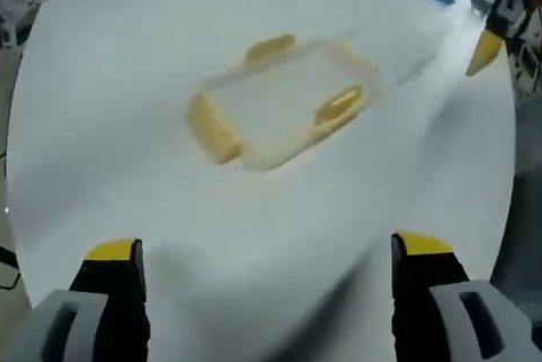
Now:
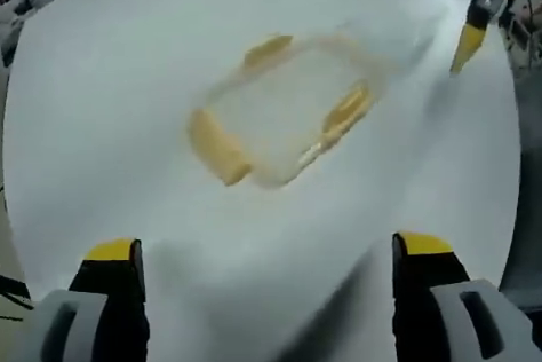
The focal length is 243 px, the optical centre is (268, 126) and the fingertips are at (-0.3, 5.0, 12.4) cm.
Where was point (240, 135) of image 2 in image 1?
[235, 120]
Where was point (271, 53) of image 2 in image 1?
[274, 50]
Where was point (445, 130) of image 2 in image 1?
[441, 138]
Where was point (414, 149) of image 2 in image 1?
[409, 153]
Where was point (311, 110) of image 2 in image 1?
[305, 105]
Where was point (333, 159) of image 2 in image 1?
[323, 151]
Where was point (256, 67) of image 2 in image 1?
[259, 61]
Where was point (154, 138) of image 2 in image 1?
[155, 117]
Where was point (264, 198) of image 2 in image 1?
[253, 180]
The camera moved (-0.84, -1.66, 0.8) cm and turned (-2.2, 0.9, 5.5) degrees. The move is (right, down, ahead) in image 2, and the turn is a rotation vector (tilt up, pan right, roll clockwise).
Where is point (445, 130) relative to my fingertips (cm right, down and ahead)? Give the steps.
Match in image 1: (441, 138)
Lens distortion: too large to triangulate
Estimated depth ≈ 20.9 cm
Right of the camera ≈ 18.9 cm
Down from the camera ≈ 0.3 cm
Offset = (right, down, depth) - fingertips = (18.9, 0.3, 20.9) - (-0.3, 5.0, 12.4) = (19.2, -4.7, 8.5) cm
Between the fingers? no
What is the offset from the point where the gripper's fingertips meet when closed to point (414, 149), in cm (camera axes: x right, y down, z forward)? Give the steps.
Match in image 1: (409, 153)
Lens distortion: too large to triangulate
Estimated depth ≈ 19.4 cm
Right of the camera ≈ 13.5 cm
Down from the camera ≈ 2.1 cm
Offset = (right, down, depth) - fingertips = (13.5, 2.1, 19.4) - (-0.3, 5.0, 12.4) = (13.8, -2.9, 7.0) cm
Between the fingers? no
